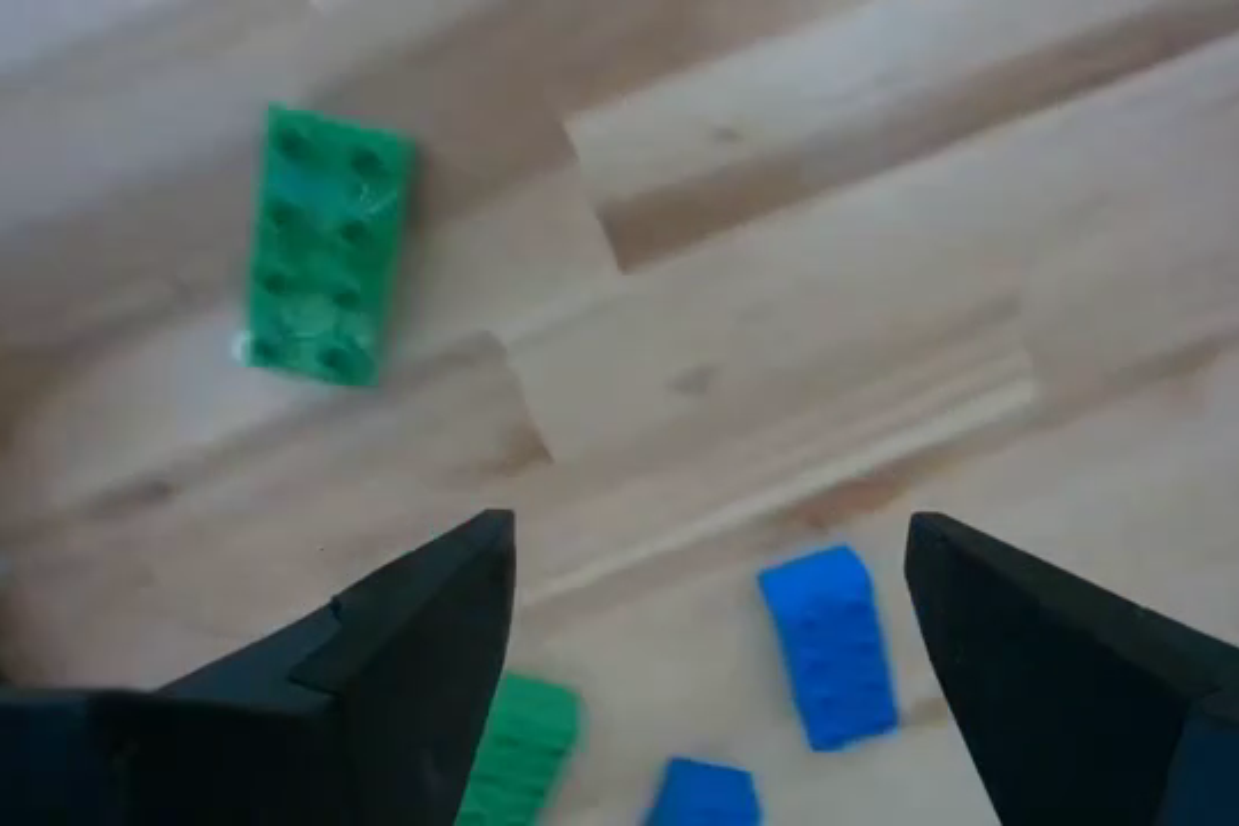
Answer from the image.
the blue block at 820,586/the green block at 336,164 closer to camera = The green block.
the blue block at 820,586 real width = 32 mm.
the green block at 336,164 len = 63 mm.
